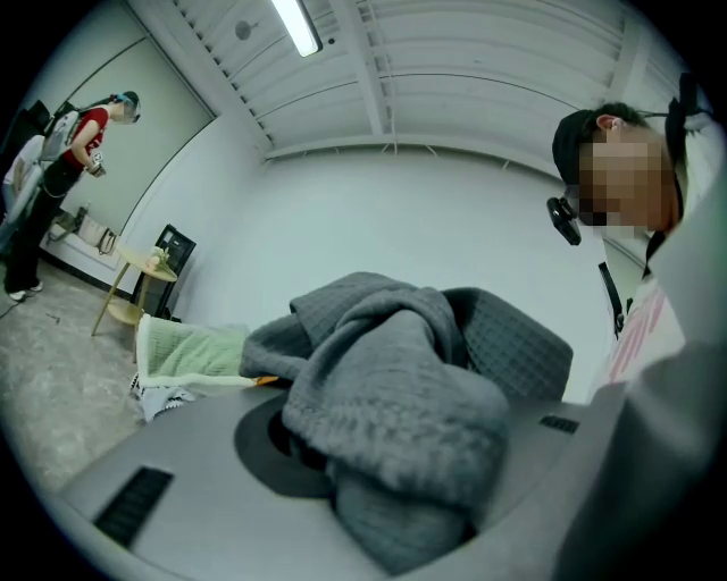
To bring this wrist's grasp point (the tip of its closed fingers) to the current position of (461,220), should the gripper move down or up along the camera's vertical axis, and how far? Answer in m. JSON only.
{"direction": "up", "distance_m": 0.414}

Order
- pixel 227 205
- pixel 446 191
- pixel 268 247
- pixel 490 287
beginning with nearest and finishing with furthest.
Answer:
1. pixel 490 287
2. pixel 446 191
3. pixel 268 247
4. pixel 227 205

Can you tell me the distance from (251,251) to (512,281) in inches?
64.99

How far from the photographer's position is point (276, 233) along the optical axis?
1161 mm

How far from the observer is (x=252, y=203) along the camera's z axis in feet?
4.675

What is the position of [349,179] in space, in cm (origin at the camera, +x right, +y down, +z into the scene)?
(-10.9, -82.1, 114.0)

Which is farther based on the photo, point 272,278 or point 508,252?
point 272,278

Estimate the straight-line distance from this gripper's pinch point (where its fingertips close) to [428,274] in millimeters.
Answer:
717

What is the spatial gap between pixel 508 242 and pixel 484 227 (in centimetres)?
13.9

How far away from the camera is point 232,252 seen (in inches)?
49.37

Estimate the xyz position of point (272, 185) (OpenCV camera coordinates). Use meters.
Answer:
(-0.915, -1.047, 1.433)

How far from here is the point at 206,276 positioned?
1274 mm

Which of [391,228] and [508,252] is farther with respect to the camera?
[391,228]

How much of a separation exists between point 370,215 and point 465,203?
542 mm

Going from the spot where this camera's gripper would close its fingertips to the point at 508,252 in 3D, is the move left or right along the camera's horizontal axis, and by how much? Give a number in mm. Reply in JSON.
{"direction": "right", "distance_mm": 670}

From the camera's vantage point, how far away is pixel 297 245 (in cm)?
105.7

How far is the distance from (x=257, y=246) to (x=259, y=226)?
225mm

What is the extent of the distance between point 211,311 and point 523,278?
1.991 meters

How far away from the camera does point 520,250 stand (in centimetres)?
63.6

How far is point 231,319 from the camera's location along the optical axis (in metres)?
1.007

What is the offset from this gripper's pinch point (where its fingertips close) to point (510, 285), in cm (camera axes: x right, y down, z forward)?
(63.4, -7.4, 50.7)

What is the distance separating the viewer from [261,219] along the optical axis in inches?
50.38

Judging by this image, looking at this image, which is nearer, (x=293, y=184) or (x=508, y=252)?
(x=508, y=252)

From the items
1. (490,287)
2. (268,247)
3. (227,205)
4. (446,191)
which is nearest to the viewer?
(490,287)

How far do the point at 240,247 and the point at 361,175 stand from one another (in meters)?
1.141

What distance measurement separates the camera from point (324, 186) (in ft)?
3.905

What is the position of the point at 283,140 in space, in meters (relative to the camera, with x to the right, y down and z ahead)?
(-0.919, -1.719, 1.474)
